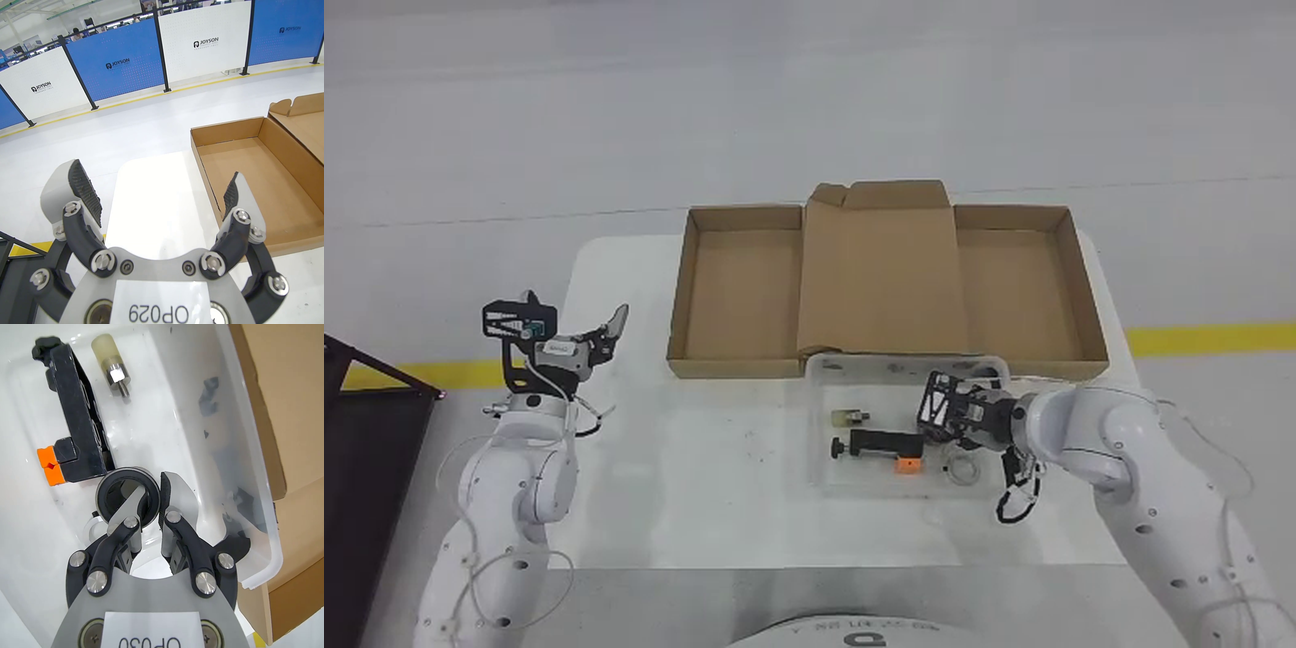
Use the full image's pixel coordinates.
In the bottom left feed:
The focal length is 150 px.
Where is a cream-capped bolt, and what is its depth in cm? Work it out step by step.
Position in the image: (111, 362)
Endpoints: (99, 335), (125, 396)
Size in pixels = √((125 - 99)² + (396 - 335)²) = 66 px
Physical size ≈ 6.6 cm
Distance = focal length × physical size / size in pixels = 150 × 6.6 / 66 = 15.0 cm
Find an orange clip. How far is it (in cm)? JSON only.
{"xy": [75, 424], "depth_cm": 11.4}
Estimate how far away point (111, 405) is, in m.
0.173
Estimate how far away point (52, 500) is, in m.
0.176
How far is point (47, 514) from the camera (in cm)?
17.7
